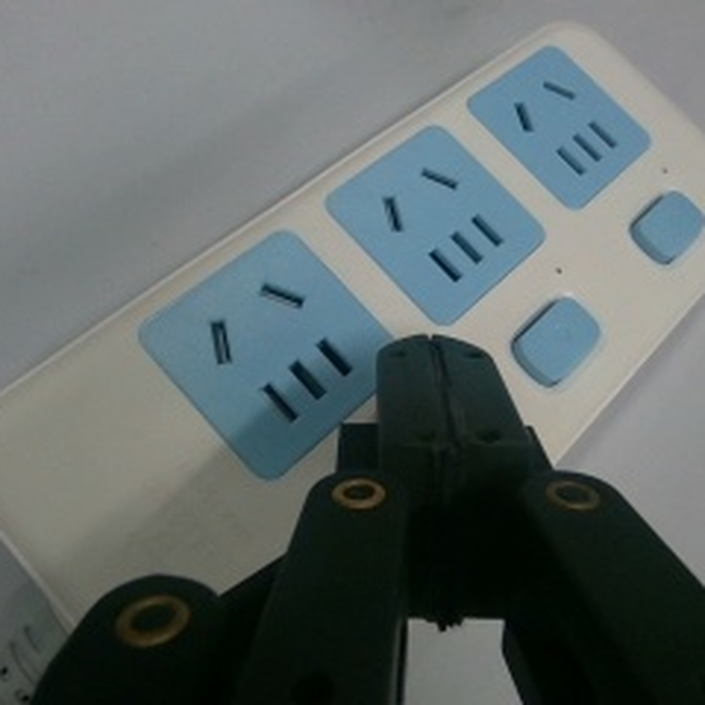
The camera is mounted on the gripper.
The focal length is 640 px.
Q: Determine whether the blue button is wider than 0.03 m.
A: No
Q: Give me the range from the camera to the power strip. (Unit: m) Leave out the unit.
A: 0.117
